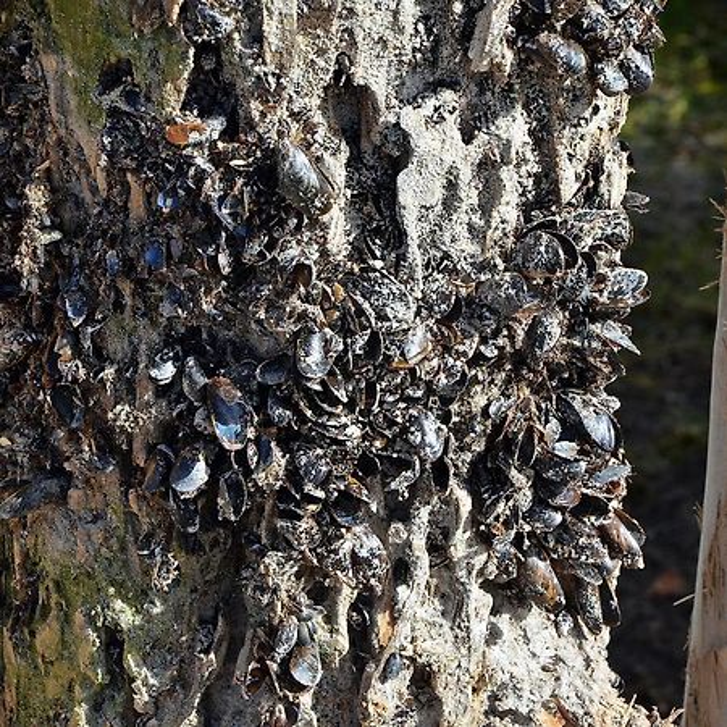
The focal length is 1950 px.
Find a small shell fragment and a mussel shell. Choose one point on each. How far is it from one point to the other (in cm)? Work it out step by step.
Small shell fragment: at (228, 412), depth ≈ 89.5 cm
Mussel shell: at (302, 181), depth ≈ 86.6 cm
Offset across the image ≈ 10.9 cm
Depth offset = 89.5 - 86.6 = 2.9 cm
Total distance = √(offset across the image² + depth offset²) = √(10.9² + 2.9²) = 11.3 cm
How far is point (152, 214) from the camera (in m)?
0.893
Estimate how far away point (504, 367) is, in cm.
94.6
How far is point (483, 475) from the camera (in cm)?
95.6
